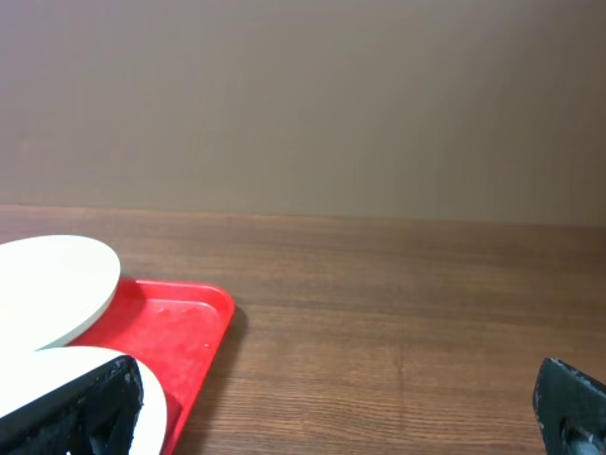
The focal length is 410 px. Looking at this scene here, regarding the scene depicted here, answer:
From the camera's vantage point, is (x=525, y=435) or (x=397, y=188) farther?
(x=397, y=188)

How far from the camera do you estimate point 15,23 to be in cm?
56.5

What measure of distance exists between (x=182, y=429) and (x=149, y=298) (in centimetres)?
18.1

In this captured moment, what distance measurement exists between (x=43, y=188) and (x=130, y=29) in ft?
0.956

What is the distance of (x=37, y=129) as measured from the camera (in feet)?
2.060

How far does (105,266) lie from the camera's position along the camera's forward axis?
0.434 m

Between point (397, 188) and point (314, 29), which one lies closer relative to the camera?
point (314, 29)

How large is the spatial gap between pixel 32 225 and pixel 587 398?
0.688m

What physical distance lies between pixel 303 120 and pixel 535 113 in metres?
0.325

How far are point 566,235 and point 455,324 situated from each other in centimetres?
31.4

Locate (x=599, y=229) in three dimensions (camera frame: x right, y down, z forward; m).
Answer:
(0.462, 0.003, 0.596)

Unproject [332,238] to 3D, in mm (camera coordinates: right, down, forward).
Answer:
(43, 15, 570)

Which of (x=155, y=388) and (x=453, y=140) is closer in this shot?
(x=155, y=388)

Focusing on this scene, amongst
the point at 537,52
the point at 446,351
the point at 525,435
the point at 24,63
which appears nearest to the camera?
the point at 525,435

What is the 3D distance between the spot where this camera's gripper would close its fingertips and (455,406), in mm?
263

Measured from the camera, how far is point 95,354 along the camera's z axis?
33.2 cm

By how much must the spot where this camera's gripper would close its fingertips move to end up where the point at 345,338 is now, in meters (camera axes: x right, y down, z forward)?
(0.032, 0.069, 0.288)

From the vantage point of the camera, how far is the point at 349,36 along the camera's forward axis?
527mm

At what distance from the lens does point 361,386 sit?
33.0cm

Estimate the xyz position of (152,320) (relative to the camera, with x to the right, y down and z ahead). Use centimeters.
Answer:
(-14.3, 8.9, 40.6)

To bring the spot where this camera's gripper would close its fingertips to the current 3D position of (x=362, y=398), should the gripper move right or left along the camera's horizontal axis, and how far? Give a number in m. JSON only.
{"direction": "right", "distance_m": 0.039}

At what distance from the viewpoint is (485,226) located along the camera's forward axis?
60.6 centimetres

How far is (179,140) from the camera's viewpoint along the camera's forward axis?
612 mm

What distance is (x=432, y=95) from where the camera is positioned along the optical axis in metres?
0.547

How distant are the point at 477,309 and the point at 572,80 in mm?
350

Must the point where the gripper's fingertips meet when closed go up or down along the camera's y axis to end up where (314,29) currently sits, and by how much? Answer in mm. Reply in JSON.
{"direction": "up", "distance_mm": 290}

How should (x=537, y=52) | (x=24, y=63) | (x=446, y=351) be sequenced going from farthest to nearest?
(x=24, y=63), (x=537, y=52), (x=446, y=351)
